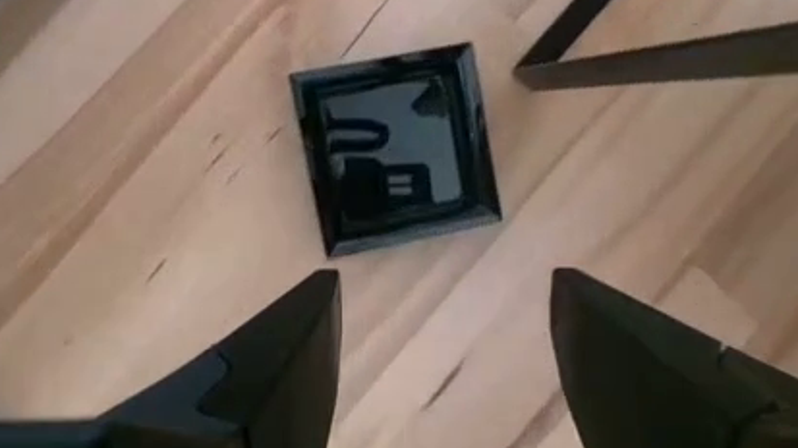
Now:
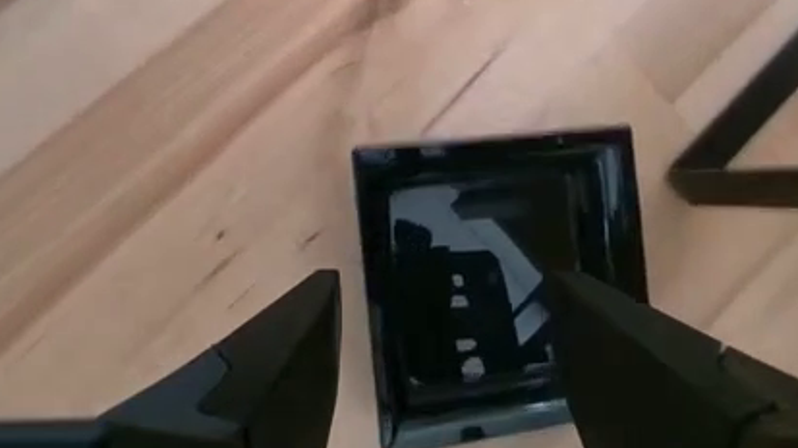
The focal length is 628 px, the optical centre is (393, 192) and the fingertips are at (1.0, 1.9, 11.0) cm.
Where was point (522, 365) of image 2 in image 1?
[413, 204]
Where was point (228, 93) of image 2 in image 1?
[210, 45]
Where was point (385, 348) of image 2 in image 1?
[325, 202]
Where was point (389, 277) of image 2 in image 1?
[325, 157]
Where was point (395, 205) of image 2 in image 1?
[324, 109]
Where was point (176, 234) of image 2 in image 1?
[187, 141]
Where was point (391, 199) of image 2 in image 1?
[321, 105]
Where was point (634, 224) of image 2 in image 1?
[481, 111]
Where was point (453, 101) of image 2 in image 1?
[360, 34]
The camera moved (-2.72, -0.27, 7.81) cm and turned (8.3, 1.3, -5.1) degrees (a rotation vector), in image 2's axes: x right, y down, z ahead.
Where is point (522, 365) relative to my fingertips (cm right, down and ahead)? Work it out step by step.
In image 1: (413, 204)
Lens distortion: small
Without the rotation = (413, 204) rotated by (-8.3, -1.3, 5.1) degrees = (394, 297)
Disparity in x = 394 - 522 = -128 px
Pixels from centre = 394 - 393 = 1 px
Depth = (focal length * move right - pixels from centre * move ahead) / disparity = (628 * (-2.72) - 1 * 7.81) / (-128) = (-1708.16 - 7.81) / (-128) = -1715.97 / (-128) = 13.4 cm
Right of the camera = (x - centre x) * depth / focal length = (522 - 393) * 13.4 / 628 = 2.8 cm
Down from the camera = (y - centre y) * depth / focal length = (365 - 192) * 13.4 / 628 = 3.7 cm
From the fingertips = (right, down, depth) - fingertips = (2.8, 3.7, 13.4) - (1.0, 1.9, 11.0) = (1.8, 1.8, 2.4) cm
If I closed now, would that point be between the fingertips? no
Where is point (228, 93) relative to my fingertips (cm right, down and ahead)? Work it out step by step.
In image 1: (210, 45)
Lens distortion: small
Without the rotation = (210, 45) rotated by (-8.3, -1.3, 5.1) degrees = (209, 122)
Disparity in y = 122 - 93 = 29 px
Pixels from centre = 122 - 192 = -70 px
Depth = (focal length * move down - pixels from centre * move ahead) / disparity = (628 * (-0.27) - (-70) * 7.81) / 29 = (-169.56 - (-546.7)) / 29 = 377.14 / 29 = 13.0 cm
Right of the camera = (x - centre x) * depth / focal length = (228 - 393) * 13.0 / 628 = -3.4 cm
Down from the camera = (y - centre y) * depth / focal length = (93 - 192) * 13.0 / 628 = -2.0 cm
From the fingertips = (right, down, depth) - fingertips = (-3.4, -2.0, 13.0) - (1.0, 1.9, 11.0) = (-4.4, -3.9, 2.0) cm
If I closed now, would that point be between the fingertips? no
